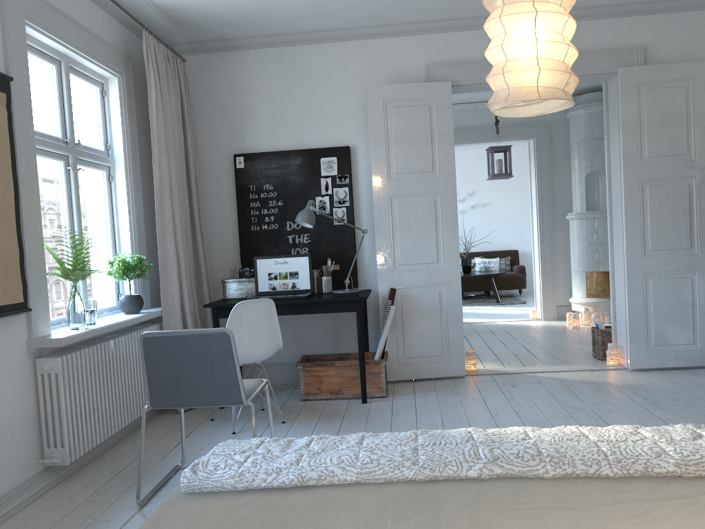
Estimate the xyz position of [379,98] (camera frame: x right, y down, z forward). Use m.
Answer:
(0.21, -1.38, 4.74)

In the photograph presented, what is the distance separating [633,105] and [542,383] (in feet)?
7.31

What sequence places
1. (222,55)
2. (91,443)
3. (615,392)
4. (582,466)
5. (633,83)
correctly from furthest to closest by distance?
(222,55) → (633,83) → (615,392) → (91,443) → (582,466)

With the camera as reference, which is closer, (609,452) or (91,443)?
(609,452)

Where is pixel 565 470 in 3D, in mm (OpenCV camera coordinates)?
(486, 443, 1392)

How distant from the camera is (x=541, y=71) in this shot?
7.00ft

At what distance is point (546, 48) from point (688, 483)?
58.6 inches

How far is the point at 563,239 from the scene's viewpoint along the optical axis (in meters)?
7.80

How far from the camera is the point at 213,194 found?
16.6 ft

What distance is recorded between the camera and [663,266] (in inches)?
186

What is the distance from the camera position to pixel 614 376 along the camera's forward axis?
4.67 meters

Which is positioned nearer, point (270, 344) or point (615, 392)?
point (270, 344)

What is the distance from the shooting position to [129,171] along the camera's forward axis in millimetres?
4221

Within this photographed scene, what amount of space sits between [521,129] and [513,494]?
703cm

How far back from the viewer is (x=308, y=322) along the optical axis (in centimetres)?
505

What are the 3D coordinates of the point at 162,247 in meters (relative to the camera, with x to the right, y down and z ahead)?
(-1.31, -0.19, 4.21)

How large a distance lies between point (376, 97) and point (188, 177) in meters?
1.59

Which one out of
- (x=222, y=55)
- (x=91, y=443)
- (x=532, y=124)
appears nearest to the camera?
(x=91, y=443)

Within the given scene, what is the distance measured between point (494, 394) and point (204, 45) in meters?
3.52

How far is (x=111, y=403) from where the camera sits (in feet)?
11.6

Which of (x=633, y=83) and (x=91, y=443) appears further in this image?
(x=633, y=83)

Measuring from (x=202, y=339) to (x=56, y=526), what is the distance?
3.28 feet

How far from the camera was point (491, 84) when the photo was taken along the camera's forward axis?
2295 millimetres
